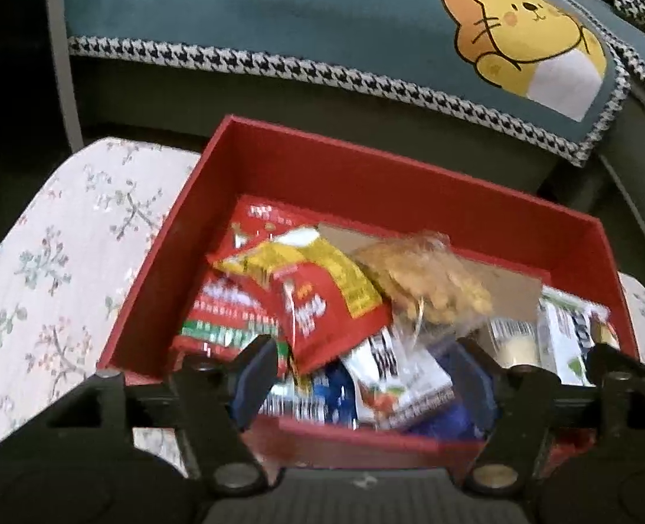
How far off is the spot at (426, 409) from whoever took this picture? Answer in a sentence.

From where the picture was taken, the spot at (426, 409) is about 21.3 cm away.

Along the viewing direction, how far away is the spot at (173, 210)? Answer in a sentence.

Measured from the camera, the spot at (173, 210) is 21.6 cm away.

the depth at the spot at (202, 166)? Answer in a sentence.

The scene depth at the spot at (202, 166) is 23.9 cm.

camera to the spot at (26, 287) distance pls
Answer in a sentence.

From the lens, the spot at (26, 287) is about 24.6 cm away.

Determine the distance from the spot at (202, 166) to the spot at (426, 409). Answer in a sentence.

The spot at (202, 166) and the spot at (426, 409) are 17.9 cm apart.

